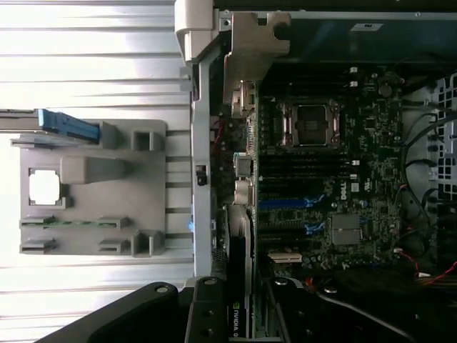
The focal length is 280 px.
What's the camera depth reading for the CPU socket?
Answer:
About 418 mm
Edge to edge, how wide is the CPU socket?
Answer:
About 85 mm
